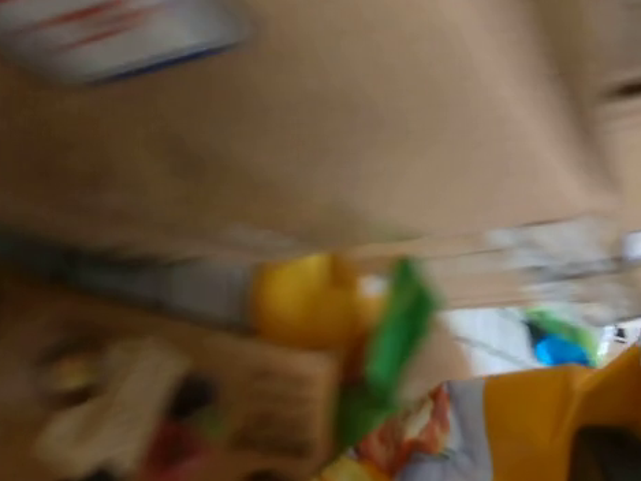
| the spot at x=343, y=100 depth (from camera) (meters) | 0.15 |
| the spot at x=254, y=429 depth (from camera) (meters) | 0.28 |
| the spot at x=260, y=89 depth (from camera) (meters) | 0.14 |
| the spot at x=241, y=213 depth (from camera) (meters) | 0.21 |
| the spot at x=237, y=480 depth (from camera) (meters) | 0.27 |
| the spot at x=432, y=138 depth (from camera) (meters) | 0.16 |
